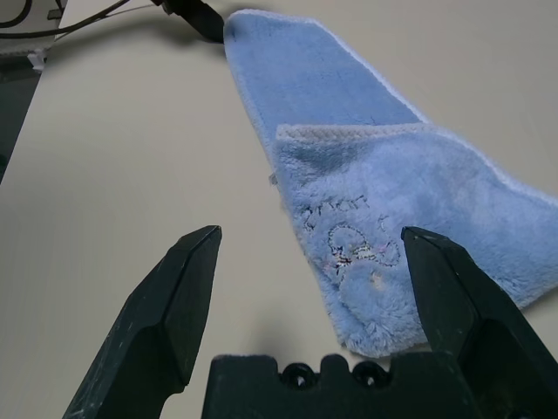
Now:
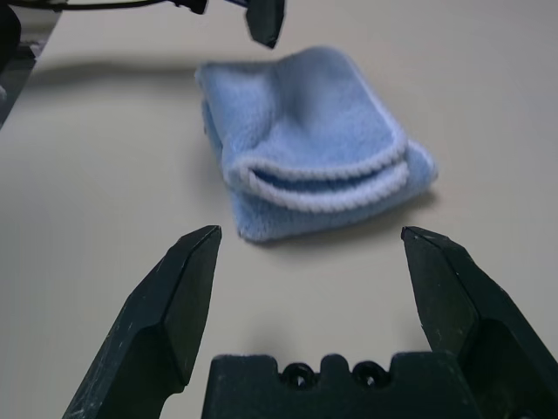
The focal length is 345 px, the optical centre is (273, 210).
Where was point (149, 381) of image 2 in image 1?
on the gripper
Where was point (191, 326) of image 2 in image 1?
on the gripper
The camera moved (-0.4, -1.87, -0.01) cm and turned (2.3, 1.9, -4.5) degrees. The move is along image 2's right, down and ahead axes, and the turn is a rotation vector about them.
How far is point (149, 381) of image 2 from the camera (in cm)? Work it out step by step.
In image 1: it moves with the camera, so can't triangulate
Estimated depth ≈ 7.7 cm
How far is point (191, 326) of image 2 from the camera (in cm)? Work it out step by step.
In image 1: it moves with the camera, so can't triangulate
Estimated depth ≈ 9.3 cm
